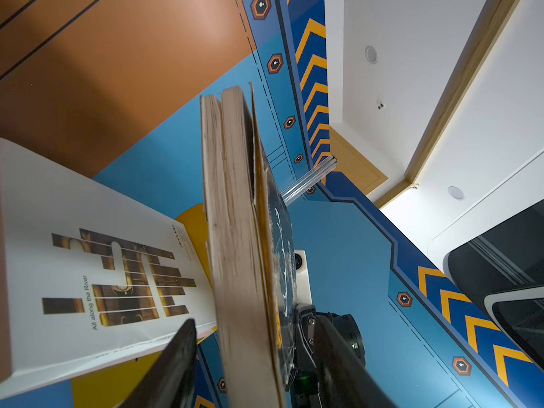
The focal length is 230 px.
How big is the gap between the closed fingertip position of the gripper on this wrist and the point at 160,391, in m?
0.043

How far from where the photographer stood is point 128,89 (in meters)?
0.403

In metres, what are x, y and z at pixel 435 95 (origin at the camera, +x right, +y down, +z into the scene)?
(1.148, -0.723, 1.694)

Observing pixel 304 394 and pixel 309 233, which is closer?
pixel 304 394

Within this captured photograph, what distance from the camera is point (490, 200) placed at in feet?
6.119

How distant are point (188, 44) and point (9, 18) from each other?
239mm

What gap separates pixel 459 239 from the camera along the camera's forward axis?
2463 mm

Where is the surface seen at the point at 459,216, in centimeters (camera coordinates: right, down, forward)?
(172.5, 10.6, 224.7)

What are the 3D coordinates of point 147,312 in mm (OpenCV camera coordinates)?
(-118, 96, 210)

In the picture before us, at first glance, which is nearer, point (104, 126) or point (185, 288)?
point (185, 288)

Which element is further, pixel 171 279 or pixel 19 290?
pixel 171 279

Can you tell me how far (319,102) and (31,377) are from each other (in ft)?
2.546

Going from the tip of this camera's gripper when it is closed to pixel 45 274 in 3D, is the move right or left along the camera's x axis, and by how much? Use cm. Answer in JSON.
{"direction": "left", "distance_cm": 14.2}

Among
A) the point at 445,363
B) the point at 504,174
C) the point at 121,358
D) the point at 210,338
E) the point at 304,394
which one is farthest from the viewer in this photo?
the point at 504,174

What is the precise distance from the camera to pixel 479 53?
1.317 m

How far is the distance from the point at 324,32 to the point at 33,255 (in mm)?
660

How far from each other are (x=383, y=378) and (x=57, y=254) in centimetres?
87.5

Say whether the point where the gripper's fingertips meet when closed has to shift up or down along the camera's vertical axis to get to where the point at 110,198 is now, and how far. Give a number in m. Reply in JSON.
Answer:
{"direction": "up", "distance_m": 0.056}

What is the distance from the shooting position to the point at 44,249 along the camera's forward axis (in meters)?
0.150

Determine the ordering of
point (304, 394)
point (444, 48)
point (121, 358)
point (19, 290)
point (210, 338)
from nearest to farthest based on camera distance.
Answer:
point (19, 290)
point (121, 358)
point (304, 394)
point (210, 338)
point (444, 48)

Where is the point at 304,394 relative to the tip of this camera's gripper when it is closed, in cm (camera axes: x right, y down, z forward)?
(5.3, 20.4, 23.9)

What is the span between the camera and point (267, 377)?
0.079m

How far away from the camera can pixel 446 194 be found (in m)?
2.219

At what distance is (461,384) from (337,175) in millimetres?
711

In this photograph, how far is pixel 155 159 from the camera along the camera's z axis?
538mm

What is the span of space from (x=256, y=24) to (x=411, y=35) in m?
1.640

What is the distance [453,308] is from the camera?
74.7 centimetres
